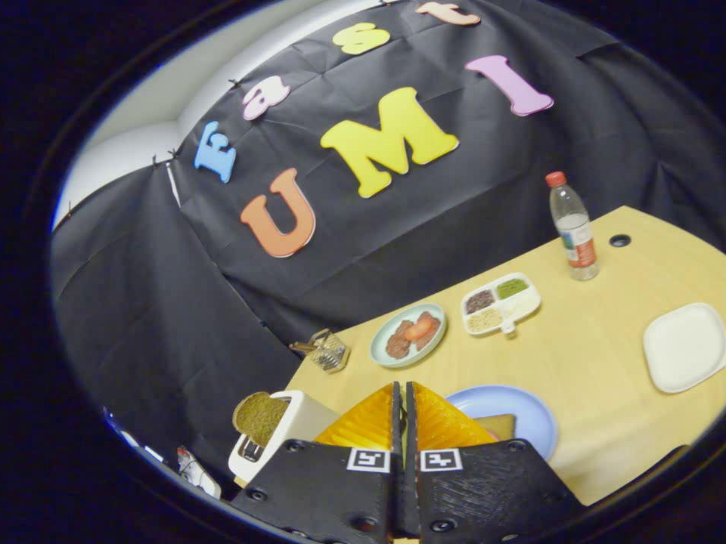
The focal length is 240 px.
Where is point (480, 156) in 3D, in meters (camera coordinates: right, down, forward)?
(0.328, -0.402, 0.586)

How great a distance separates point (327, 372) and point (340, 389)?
120 millimetres

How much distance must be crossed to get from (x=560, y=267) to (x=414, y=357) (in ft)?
1.322

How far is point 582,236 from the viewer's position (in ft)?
0.945

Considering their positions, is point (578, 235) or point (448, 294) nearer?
point (578, 235)

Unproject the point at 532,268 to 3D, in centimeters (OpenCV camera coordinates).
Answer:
(41.5, -1.2, 50.0)

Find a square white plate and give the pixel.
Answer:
(686, 347)

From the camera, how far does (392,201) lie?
729mm

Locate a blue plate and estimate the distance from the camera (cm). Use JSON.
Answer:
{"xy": [528, 416], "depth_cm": 18.6}

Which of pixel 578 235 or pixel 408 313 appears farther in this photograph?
pixel 408 313

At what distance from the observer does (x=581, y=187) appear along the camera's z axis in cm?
49.9

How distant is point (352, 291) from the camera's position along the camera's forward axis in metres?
0.882

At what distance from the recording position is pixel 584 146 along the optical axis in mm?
422

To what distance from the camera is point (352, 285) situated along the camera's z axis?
2.867 feet

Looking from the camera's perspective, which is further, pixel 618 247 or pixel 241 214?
pixel 241 214

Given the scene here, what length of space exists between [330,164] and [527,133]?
0.646 metres

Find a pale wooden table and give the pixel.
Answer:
(604, 423)

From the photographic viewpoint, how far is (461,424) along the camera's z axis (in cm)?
8.4

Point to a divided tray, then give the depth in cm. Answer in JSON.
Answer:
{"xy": [501, 304], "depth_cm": 43.1}

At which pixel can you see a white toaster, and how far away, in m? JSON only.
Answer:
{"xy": [297, 414], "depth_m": 0.249}

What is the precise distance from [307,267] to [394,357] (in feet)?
1.757

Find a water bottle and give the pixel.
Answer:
[573, 227]

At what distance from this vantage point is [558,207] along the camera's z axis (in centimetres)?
29.8
